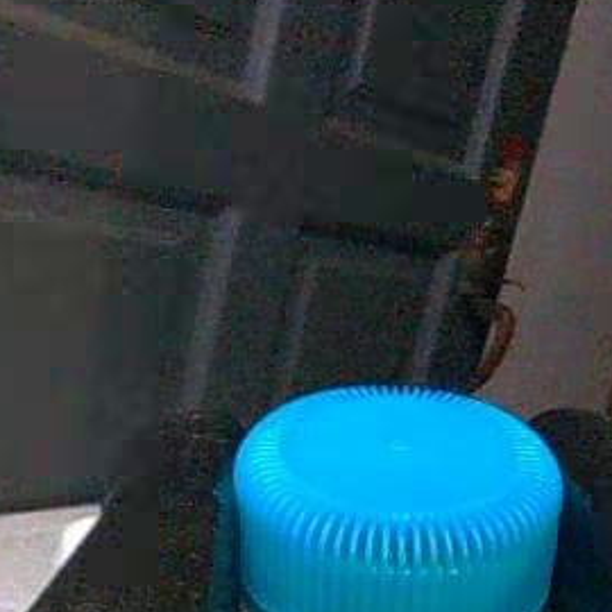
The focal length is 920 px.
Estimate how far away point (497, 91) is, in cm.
88.0
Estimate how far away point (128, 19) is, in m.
0.546
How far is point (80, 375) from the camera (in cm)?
60.6
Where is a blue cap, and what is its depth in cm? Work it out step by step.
Pixel: (397, 506)
Edges: (243, 539), (556, 539)
Span in the image = 556 - 243 = 313 px
Actual span ≈ 2.6 cm
Depth = focal length × actual span / span in the image = 920 × 2.6 / 313 = 7.6 cm
